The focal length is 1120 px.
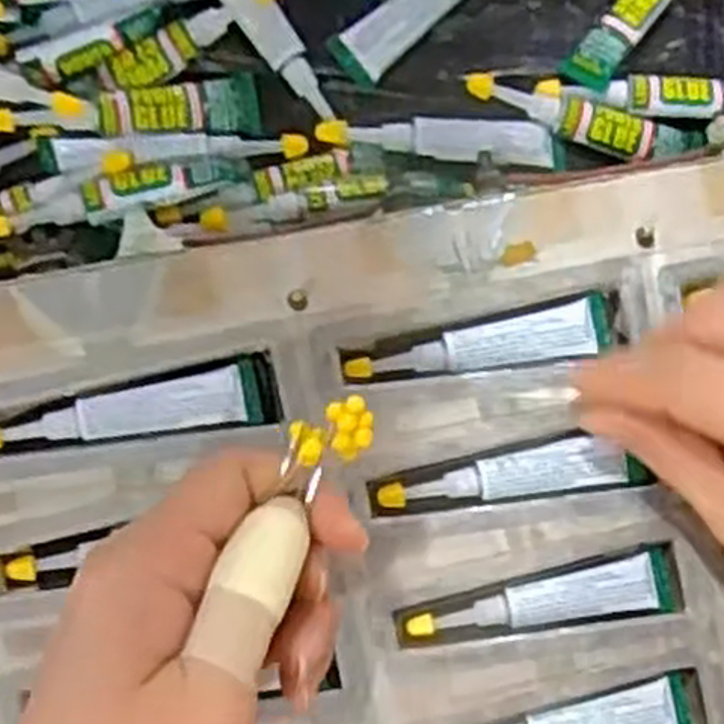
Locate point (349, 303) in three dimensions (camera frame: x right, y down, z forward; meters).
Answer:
(-0.003, -0.017, 0.355)

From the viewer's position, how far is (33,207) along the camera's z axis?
15.08 inches

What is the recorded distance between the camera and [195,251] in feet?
1.176

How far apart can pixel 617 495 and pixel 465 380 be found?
6.0cm

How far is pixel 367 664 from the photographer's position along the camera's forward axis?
33.7 centimetres

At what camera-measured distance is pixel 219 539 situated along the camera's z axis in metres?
0.276

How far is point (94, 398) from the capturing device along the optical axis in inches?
13.72

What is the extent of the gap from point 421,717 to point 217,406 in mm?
114

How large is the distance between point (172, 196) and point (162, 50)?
0.050 meters

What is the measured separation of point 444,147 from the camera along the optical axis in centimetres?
39.3

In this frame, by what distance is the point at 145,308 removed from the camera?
1.168 feet

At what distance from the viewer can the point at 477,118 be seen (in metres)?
0.396

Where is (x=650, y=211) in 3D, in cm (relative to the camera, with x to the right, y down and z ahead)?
(9.3, -4.8, 36.2)

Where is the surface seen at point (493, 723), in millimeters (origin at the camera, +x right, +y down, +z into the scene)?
(41, 112, 336)

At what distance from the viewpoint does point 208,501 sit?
277 millimetres

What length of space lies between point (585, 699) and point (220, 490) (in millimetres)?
140

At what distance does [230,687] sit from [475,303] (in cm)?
15.4

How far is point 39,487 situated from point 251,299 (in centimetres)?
8.5
